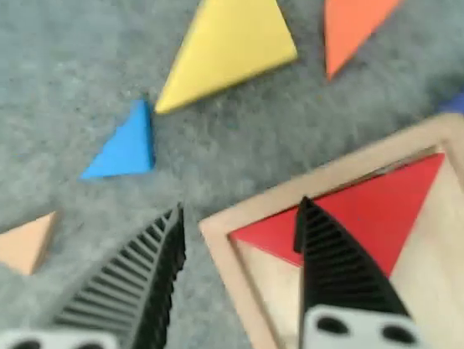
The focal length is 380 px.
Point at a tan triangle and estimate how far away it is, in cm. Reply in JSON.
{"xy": [22, 243], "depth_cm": 16.4}
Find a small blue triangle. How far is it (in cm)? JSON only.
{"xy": [123, 149], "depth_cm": 14.2}
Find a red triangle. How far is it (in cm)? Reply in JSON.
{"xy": [374, 203], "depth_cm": 13.3}
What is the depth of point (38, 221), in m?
0.164
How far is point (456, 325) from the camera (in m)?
0.149
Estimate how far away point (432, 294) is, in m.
0.147
